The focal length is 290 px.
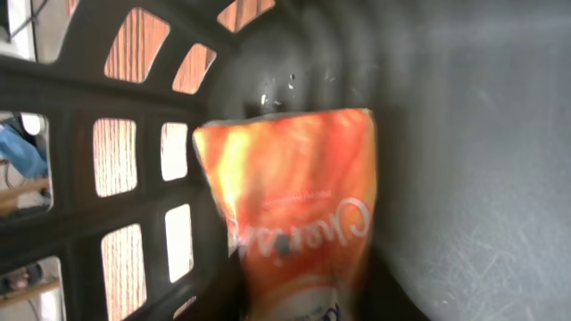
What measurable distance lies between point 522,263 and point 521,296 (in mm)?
12

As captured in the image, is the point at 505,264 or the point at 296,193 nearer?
the point at 296,193

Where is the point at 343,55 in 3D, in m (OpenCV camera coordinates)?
(0.021, -0.040, 0.109)

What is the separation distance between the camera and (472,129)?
103mm

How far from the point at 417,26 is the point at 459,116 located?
0.035 metres

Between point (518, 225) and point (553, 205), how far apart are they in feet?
0.041

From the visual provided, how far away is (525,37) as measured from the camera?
9.6cm

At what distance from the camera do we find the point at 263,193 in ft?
0.257

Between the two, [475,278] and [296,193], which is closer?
[296,193]

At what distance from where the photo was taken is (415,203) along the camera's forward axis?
110 mm

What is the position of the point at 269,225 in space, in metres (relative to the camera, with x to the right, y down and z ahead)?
(-0.004, 0.017, 0.077)

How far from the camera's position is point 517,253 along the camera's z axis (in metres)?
0.104

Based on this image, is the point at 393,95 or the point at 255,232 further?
the point at 393,95

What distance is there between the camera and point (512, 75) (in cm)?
9.8

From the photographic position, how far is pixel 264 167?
3.12 inches

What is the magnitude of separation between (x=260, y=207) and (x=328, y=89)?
0.059 m

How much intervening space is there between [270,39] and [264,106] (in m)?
0.026

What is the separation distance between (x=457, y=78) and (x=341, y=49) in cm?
4.3

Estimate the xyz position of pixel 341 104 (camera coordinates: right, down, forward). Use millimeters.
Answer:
(21, -22, 113)

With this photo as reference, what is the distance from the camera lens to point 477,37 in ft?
0.323

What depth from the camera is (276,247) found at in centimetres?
7.7
